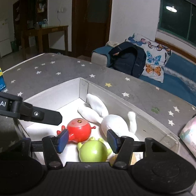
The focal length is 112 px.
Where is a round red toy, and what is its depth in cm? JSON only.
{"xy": [79, 130], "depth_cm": 19.7}
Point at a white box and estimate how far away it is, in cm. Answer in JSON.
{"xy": [63, 96], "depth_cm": 28.6}
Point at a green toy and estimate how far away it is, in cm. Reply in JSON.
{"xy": [93, 151], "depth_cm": 16.4}
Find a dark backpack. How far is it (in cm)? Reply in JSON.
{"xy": [128, 59], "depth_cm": 107.9}
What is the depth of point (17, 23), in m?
2.73
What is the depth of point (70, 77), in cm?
43.1
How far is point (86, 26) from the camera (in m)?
2.01
